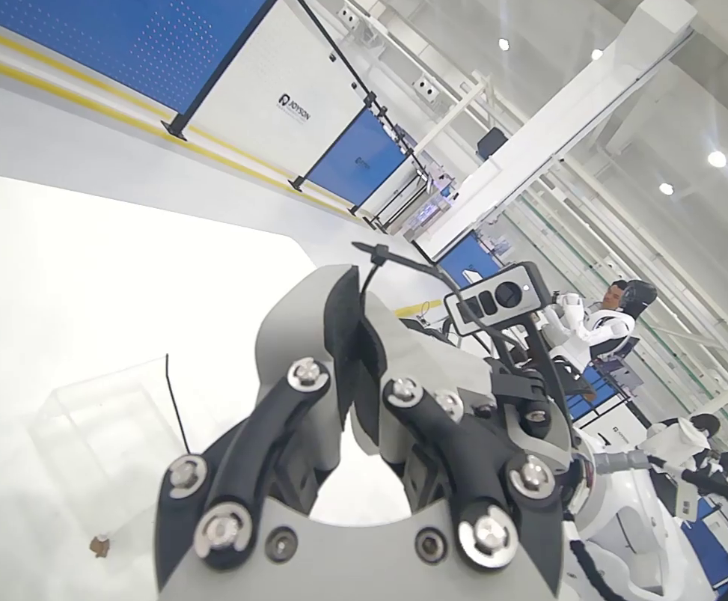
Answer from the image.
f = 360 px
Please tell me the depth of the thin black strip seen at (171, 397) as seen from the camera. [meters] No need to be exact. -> 0.32 m
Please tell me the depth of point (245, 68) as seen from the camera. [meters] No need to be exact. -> 2.24 m
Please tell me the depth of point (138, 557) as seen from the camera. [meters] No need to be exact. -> 0.22 m
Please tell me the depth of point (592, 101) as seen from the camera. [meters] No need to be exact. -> 3.83 m
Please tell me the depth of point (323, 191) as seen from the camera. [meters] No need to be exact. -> 3.97 m
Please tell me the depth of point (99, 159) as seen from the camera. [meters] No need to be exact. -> 1.57 m
